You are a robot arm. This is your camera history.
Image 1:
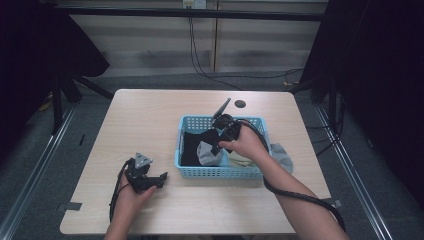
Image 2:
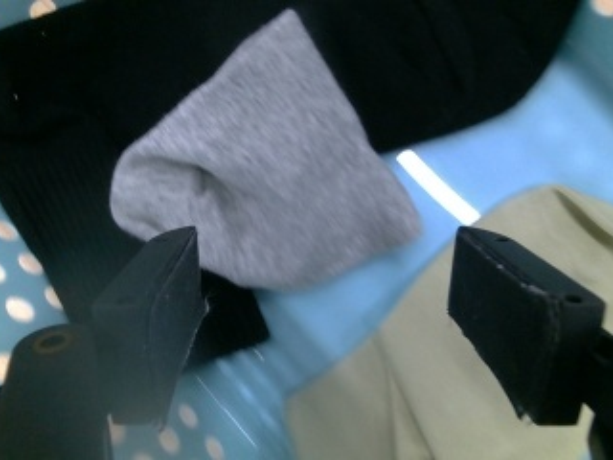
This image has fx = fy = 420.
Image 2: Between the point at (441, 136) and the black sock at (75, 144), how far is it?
13.6 cm
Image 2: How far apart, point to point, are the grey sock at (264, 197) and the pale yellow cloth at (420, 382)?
8.8 cm
